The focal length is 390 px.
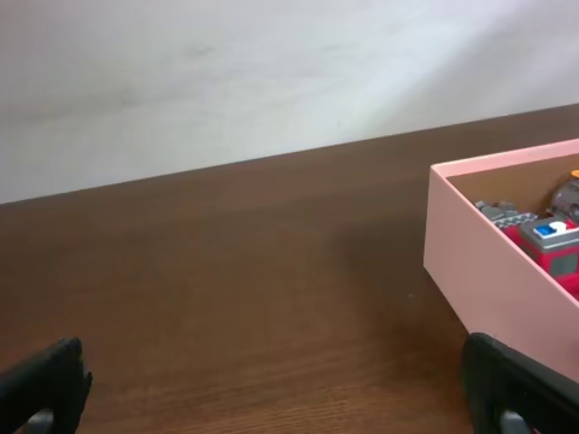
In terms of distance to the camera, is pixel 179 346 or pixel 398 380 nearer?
pixel 398 380

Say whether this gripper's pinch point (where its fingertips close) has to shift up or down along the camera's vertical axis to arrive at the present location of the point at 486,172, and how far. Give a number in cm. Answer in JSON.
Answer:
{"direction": "up", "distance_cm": 6.9}

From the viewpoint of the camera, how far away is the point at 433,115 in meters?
0.624

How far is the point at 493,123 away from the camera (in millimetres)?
618

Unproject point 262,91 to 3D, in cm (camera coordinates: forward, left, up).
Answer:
(57.7, 4.0, 18.6)

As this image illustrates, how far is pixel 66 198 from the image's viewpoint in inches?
23.79

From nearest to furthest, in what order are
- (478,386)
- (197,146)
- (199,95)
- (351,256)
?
(478,386) → (351,256) → (199,95) → (197,146)

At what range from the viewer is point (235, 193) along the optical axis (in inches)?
21.19

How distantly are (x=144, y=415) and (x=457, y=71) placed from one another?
1.959ft

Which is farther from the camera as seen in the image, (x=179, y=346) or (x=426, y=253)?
(x=426, y=253)

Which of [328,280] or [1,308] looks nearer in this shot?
[328,280]

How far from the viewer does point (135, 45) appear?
20.72 inches

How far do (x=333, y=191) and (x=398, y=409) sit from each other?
0.299 metres

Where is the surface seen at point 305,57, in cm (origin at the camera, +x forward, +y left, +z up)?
(55.8, -2.3, 22.8)

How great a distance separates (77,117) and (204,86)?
194 mm

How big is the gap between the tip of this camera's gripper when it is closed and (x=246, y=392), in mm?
205

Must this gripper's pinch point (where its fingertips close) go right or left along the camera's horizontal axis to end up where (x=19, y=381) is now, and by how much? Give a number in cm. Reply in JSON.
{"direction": "left", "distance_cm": 4.6}

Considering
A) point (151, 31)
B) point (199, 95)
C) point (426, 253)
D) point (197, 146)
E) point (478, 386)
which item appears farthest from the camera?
point (197, 146)

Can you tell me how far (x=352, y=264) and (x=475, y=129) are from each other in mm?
366

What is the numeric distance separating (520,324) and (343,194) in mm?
291

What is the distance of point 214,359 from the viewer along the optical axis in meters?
0.305

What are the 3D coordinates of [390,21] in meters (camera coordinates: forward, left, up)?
(0.546, -0.140, 0.272)

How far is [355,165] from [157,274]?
1.009 feet

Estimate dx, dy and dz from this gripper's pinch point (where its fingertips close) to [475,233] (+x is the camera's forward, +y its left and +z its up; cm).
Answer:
(15.9, -12.3, 2.3)

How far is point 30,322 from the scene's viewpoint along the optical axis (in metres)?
0.370

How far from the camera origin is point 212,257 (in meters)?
0.420

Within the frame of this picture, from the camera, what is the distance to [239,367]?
297mm
